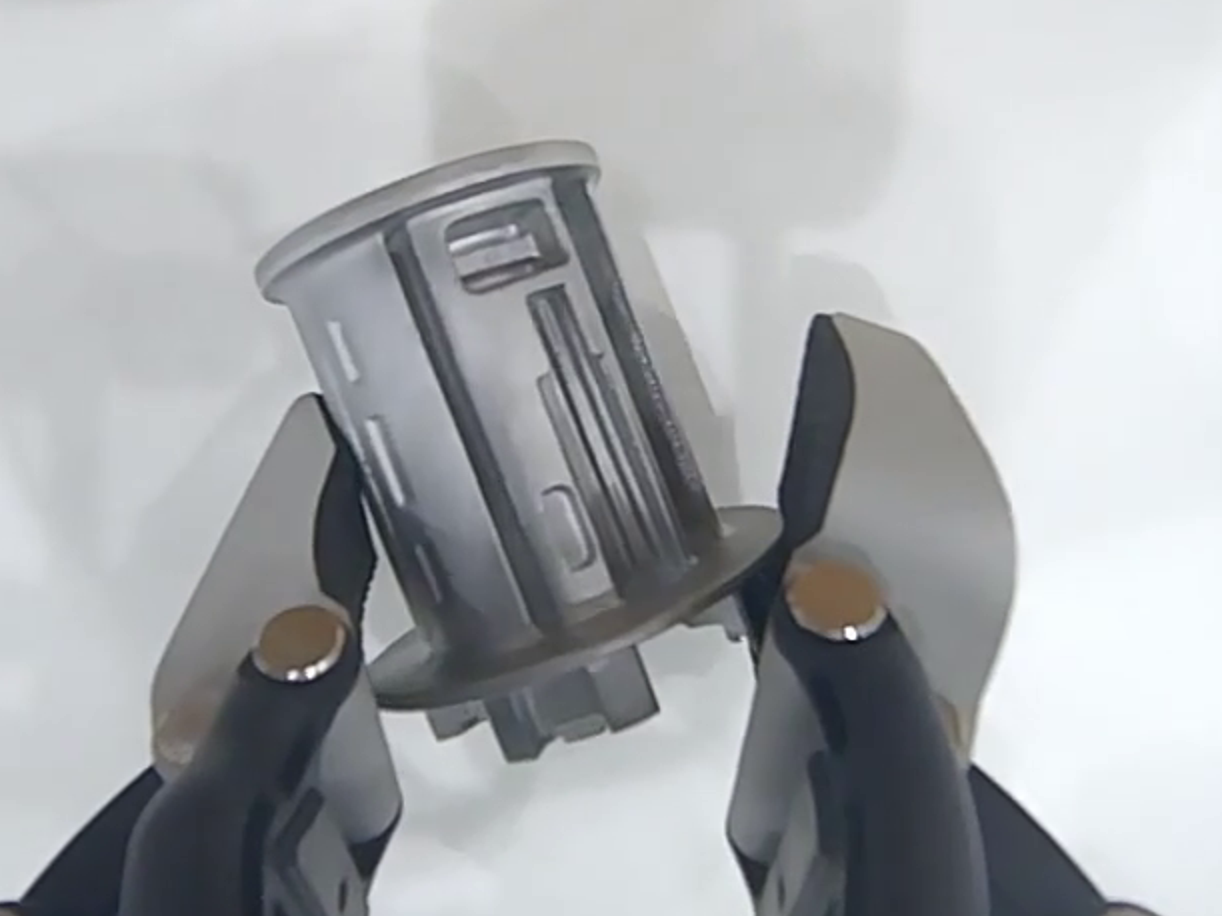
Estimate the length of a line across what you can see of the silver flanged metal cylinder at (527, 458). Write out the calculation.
Actual size ≈ 6.4 cm
Edge pixels: (433, 168), (615, 727)
Apparent size = √((615 − 433)² + (727 − 168)²) = 588 px
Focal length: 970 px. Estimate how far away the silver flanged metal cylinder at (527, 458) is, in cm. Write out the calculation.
Depth = focal length × actual size ÷ apparent size = 970 × 6.4 ÷ 588 = 10.6 cm
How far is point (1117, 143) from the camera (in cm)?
14.5
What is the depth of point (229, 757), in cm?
7.8
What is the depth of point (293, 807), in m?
0.077
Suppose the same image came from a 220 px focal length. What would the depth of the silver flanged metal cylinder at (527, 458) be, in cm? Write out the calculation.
Depth = focal length × actual size ÷ apparent size = 220 × 6.4 ÷ 588 = 2.4 cm
